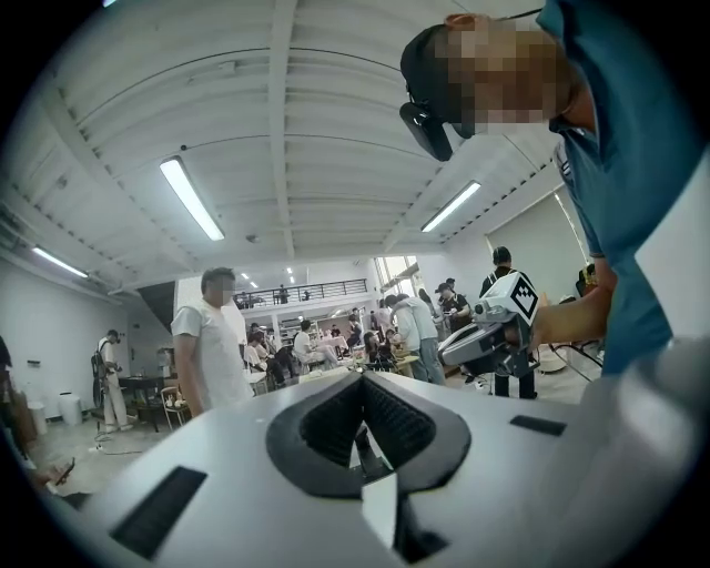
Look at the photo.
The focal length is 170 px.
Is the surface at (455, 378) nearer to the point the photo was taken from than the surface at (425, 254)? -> Yes.
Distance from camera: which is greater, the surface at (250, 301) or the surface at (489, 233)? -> The surface at (250, 301).
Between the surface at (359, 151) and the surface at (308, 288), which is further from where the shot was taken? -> The surface at (308, 288).
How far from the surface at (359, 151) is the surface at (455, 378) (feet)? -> 11.9 ft.
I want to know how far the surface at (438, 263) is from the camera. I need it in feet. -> 14.7 ft.
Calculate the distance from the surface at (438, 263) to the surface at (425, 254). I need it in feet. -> 2.9 ft.
